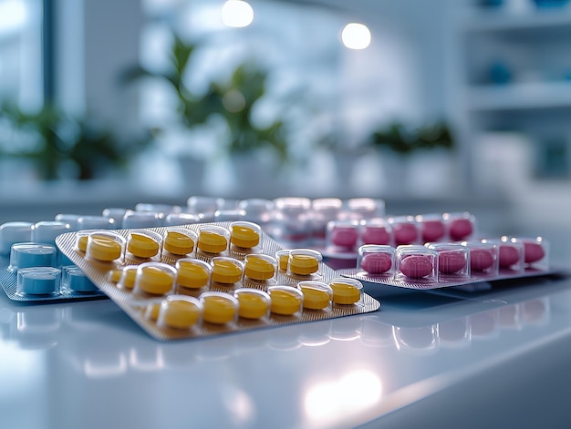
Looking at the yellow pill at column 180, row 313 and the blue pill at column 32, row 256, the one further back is the blue pill.
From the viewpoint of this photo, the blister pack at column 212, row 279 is 28 centimetres away.
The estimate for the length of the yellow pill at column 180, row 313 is 1 centimetre.
